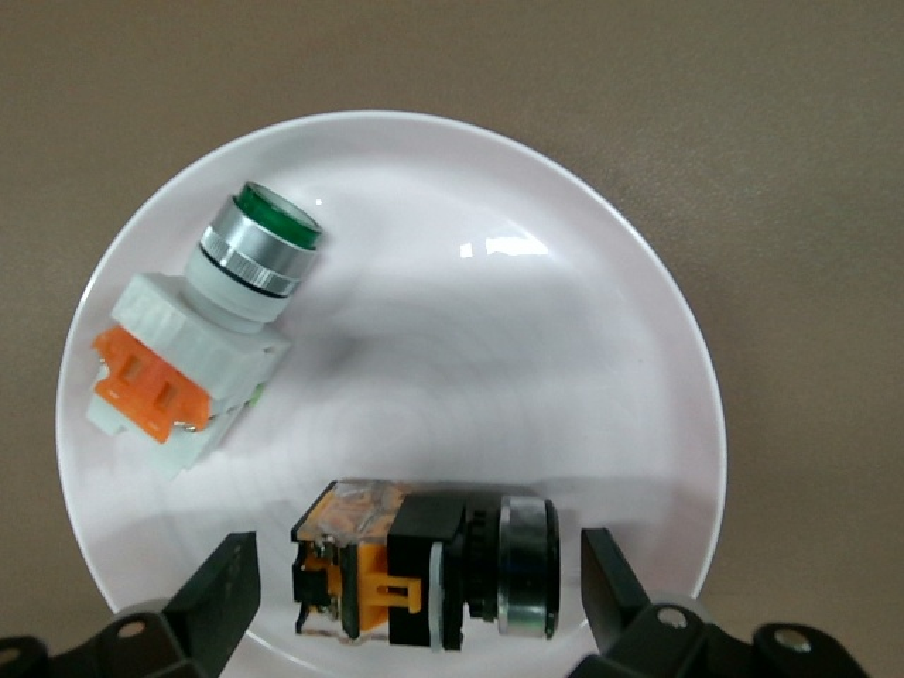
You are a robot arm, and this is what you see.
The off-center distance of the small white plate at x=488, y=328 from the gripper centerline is 0.8 inches to the right.
